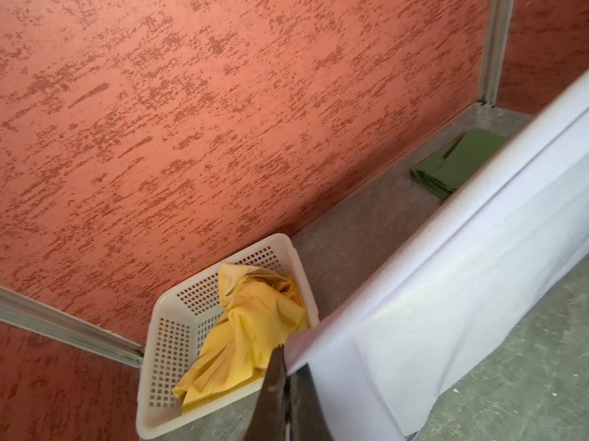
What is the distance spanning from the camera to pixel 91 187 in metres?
0.417

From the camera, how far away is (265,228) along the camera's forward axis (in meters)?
0.647

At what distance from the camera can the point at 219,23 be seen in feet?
1.239

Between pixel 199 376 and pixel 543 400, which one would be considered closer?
pixel 543 400

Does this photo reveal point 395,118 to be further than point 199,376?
Yes

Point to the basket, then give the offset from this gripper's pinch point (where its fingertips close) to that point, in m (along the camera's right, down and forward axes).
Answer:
[161,343], offset (-0.280, 0.195, 0.425)

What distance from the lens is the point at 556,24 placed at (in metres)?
0.557

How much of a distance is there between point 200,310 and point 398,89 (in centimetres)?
69.9

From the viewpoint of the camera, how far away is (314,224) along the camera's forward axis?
2.222 feet

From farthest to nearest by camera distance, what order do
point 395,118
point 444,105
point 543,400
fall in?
point 444,105
point 395,118
point 543,400

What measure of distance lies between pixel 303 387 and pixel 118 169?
482mm

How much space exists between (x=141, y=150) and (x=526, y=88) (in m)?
0.935

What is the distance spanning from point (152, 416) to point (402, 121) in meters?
0.813

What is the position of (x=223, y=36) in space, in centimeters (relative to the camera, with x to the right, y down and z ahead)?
(-11.3, -27.4, 38.9)

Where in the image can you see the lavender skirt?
(471,267)

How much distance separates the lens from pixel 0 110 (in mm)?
321

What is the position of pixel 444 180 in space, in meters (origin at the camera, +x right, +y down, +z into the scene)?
(0.339, -0.084, 0.574)

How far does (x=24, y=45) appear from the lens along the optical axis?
30.1 centimetres

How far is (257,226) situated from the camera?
63.1 centimetres
